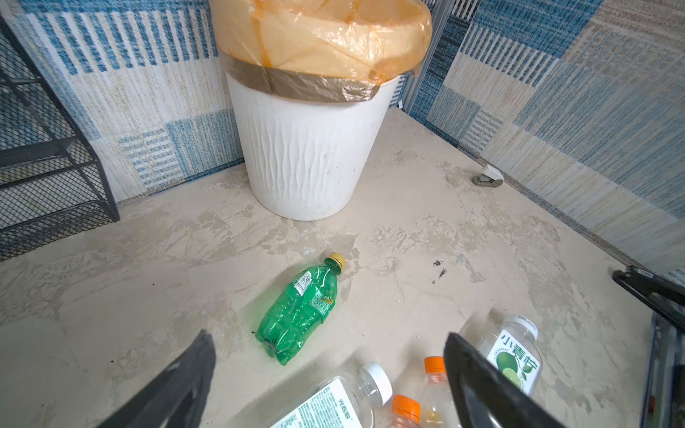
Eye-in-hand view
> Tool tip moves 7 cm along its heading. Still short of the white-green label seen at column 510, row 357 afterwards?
Yep
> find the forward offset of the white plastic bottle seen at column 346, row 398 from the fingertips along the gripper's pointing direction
83 mm ahead.
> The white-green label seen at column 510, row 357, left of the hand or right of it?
Right, that's it.
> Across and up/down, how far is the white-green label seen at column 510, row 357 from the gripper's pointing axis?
Go 240 mm right and 218 mm down.
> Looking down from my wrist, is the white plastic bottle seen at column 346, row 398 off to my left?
Nope
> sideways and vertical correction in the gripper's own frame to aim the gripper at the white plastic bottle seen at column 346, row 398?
You'd move 20 mm right and 203 mm down.
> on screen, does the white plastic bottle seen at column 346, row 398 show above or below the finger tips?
In the photo, the white plastic bottle seen at column 346, row 398 is below the finger tips.
